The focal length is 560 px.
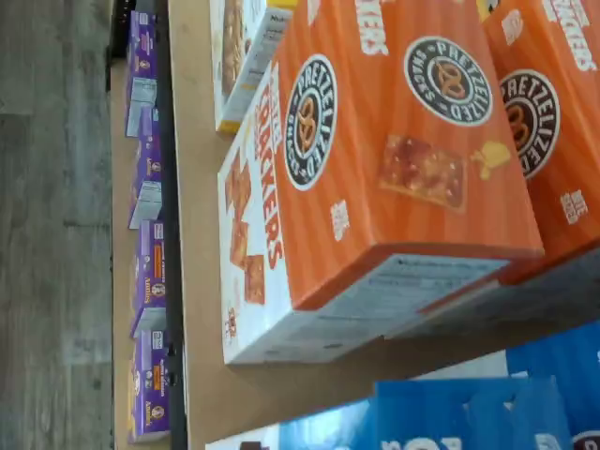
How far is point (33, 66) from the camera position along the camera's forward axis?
3.907ft

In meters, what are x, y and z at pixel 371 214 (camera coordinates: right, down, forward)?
(0.021, -0.007, 0.188)

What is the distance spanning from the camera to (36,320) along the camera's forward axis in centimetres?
100.1

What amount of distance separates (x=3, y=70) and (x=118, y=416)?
0.74 metres

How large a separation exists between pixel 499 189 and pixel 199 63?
0.31 m

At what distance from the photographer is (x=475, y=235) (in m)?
0.20

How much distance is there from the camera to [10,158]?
3.597 ft

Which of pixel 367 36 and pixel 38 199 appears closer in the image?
pixel 367 36

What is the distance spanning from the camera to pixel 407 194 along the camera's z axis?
0.632 ft

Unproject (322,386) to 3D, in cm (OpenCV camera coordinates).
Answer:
(0.9, 10.1, 37.6)

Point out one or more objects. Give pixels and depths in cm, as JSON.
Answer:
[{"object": "top shelf", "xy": [201, 280], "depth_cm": 37.6}]

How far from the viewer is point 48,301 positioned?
3.347 feet

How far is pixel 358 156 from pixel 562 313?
0.25 meters

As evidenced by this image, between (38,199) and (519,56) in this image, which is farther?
(38,199)

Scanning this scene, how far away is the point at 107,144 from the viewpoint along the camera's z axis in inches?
46.47

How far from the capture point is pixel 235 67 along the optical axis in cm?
37.3

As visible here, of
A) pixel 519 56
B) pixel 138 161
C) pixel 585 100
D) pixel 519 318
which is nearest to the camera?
pixel 585 100

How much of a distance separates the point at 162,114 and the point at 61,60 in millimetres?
902
